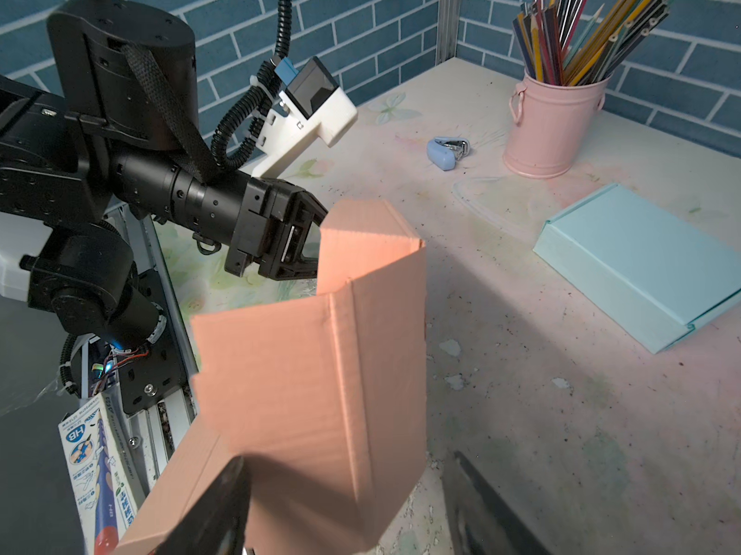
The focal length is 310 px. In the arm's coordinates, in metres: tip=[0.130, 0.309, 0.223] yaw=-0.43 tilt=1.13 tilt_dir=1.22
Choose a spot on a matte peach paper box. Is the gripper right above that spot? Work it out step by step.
Matte peach paper box: pixel (310, 384)
Going straight down, the gripper lands at: (338, 469)
Offset right in the picture ~ -0.003 m
Offset up in the picture ~ 0.015 m
Picture right, in the arm's axes = (cos(yaw), sin(yaw)) = (cos(-0.43), sin(-0.43)) = (0.909, -0.417)
Picture up, in the arm's axes = (-sin(yaw), cos(yaw)) = (0.417, 0.909)
Move = offset right * picture right + offset up * picture up = -0.003 * (0.909, -0.417) + 0.015 * (0.417, 0.909) = (0.004, 0.015) m
Target = tip + move = (0.130, 0.309) + (0.004, 0.015) = (0.134, 0.324) m
Distance to move = sqrt(0.004**2 + 0.015**2) = 0.016 m
Lined up (within 0.02 m)? 0.016 < 0.02, so yes
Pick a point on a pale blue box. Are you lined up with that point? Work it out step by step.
Pale blue box: pixel (656, 272)
Going straight down, the gripper lands at: (338, 469)
Offset right in the picture ~ 0.276 m
Offset up in the picture ~ 0.173 m
Picture right, in the arm's axes = (cos(yaw), sin(yaw)) = (cos(-0.43), sin(-0.43)) = (0.909, -0.417)
Picture up, in the arm's axes = (-sin(yaw), cos(yaw)) = (0.417, 0.909)
Move = offset right * picture right + offset up * picture up = 0.276 * (0.909, -0.417) + 0.173 * (0.417, 0.909) = (0.323, 0.042) m
Target = tip + move = (0.130, 0.309) + (0.323, 0.042) = (0.453, 0.351) m
Distance to move = sqrt(0.323**2 + 0.042**2) = 0.326 m
Lined up (within 0.02 m)? 0.326 >= 0.02, so no
